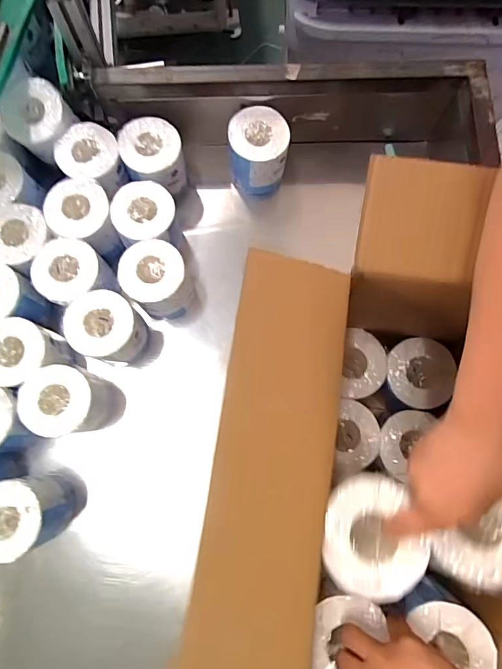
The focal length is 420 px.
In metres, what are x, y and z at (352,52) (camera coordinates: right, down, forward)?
(0.243, -0.674, 0.991)

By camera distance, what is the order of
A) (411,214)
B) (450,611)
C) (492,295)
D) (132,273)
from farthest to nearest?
(132,273) > (450,611) > (411,214) > (492,295)

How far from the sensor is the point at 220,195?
2.482 ft

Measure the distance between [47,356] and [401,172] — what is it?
1.686ft

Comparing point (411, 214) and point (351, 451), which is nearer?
point (411, 214)

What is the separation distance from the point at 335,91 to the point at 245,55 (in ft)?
5.191

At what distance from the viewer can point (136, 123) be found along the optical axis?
2.196 ft

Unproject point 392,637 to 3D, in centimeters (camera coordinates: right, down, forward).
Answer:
(13.0, 27.8, 38.2)

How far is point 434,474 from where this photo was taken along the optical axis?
32.6cm

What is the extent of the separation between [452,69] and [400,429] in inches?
21.54

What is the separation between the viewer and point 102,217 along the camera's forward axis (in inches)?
24.91

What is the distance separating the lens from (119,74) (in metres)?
0.629

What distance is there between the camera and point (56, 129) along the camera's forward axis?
2.130 feet

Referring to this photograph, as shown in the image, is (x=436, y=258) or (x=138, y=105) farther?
(x=138, y=105)

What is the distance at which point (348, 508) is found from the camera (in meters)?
0.379

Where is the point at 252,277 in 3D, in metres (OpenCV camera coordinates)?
(0.002, -0.051, 0.374)

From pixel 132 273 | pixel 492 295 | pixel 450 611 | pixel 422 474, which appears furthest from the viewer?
pixel 132 273

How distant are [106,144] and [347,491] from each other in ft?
2.014

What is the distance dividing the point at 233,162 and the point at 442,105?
36.1cm

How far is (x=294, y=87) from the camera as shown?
64.7 cm

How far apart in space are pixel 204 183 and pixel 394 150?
14.67 inches

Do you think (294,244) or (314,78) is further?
(294,244)

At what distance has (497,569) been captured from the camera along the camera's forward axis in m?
0.356
